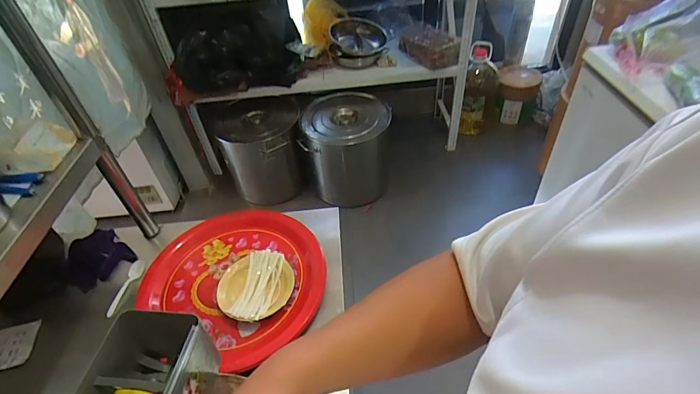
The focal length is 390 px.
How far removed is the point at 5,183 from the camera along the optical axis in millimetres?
615

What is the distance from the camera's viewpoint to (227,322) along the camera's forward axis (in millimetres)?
747

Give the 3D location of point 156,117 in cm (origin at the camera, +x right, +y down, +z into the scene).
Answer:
(-87.8, -36.0, 175.5)

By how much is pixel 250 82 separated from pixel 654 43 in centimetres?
149.0

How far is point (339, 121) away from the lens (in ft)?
6.23

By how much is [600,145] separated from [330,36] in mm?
1322

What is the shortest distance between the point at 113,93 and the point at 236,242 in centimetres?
91.2

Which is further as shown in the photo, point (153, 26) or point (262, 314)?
point (153, 26)

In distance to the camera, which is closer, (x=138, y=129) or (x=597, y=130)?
(x=138, y=129)

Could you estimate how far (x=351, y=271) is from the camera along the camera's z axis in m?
2.03

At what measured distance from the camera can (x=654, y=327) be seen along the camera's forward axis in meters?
0.18

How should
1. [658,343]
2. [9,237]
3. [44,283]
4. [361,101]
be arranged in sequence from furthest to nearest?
[361,101] → [44,283] → [9,237] → [658,343]

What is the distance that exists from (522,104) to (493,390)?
8.843 ft

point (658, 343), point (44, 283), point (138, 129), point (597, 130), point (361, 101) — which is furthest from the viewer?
point (361, 101)

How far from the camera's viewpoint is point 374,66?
2.04 metres

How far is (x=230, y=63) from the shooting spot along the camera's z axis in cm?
157.8

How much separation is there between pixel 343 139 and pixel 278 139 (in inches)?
11.87

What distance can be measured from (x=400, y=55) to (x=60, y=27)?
4.946 ft

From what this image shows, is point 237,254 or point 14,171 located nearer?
point 14,171

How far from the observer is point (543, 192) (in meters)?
1.85

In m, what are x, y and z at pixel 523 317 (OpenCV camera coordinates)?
(0.121, 0.084, 0.271)

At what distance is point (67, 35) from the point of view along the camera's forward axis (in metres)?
1.19

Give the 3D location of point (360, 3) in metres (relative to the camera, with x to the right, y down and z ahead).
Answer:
(0.060, -1.082, 2.158)
